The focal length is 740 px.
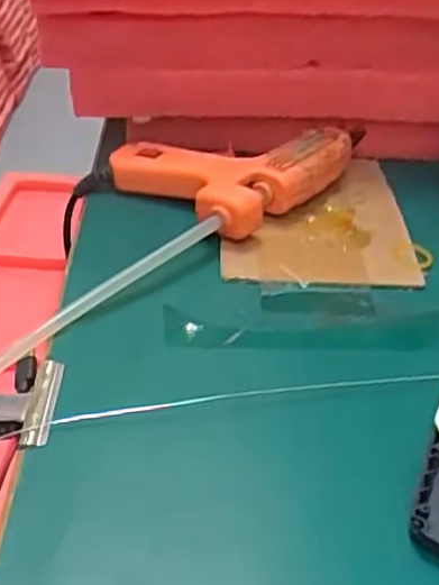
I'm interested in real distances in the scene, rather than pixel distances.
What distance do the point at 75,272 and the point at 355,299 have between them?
0.14 m

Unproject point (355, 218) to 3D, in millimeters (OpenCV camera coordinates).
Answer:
(76, -41, 437)

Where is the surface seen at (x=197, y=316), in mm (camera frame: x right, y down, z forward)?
(-11, 12, 359)

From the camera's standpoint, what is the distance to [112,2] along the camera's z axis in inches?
16.83

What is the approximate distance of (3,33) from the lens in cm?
250.0

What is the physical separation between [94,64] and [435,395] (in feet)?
0.96

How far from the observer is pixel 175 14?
1.439 ft

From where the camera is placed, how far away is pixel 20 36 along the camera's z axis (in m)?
2.65

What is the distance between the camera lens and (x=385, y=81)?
1.560ft

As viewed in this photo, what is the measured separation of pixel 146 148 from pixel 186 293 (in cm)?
12.0

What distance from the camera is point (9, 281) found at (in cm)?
84.9

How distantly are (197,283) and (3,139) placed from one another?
7.018ft

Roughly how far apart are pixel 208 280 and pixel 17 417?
0.13m

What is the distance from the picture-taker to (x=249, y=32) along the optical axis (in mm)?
449

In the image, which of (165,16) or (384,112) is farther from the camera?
(384,112)

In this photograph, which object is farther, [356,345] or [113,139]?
[113,139]

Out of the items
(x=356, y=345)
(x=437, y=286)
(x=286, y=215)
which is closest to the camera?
(x=356, y=345)

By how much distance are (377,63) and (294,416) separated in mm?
261

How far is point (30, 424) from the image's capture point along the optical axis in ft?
0.95

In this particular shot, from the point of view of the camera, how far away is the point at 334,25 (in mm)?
452

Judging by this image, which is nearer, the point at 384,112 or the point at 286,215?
the point at 286,215

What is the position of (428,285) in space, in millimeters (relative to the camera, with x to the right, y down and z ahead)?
(104, -2, 387)

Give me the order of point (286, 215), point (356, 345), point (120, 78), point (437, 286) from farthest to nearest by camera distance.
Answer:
point (120, 78) > point (286, 215) > point (437, 286) > point (356, 345)
